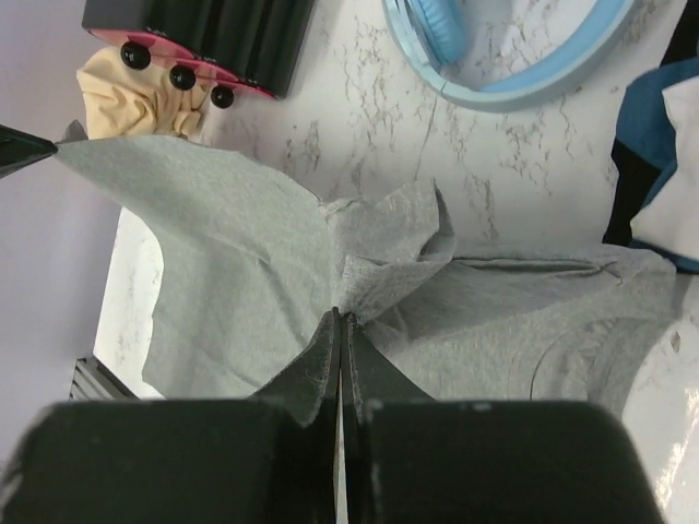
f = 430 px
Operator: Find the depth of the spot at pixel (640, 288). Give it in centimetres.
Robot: Close to 29.9cm.
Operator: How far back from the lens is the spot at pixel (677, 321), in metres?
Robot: Roughly 0.295m from the viewpoint.
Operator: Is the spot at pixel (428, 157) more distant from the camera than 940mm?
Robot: no
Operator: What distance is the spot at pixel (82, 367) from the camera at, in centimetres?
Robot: 83.8cm.
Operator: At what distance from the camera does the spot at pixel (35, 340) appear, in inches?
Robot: Somewhere near 31.1in.
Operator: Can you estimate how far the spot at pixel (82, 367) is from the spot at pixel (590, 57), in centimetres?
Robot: Around 95.0cm.
